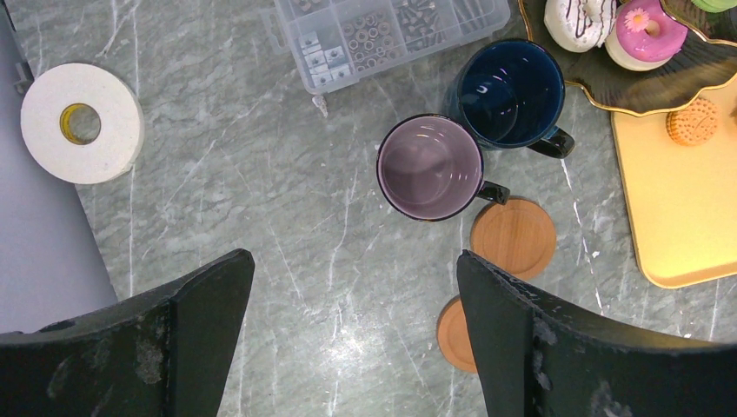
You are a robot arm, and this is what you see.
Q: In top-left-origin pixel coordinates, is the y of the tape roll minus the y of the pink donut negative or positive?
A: positive
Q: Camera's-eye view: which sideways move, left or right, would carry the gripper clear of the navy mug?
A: left
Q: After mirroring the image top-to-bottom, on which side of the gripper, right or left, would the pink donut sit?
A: right
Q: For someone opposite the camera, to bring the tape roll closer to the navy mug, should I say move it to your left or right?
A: left
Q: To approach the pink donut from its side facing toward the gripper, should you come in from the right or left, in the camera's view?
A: left
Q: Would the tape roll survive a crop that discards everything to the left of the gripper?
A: no
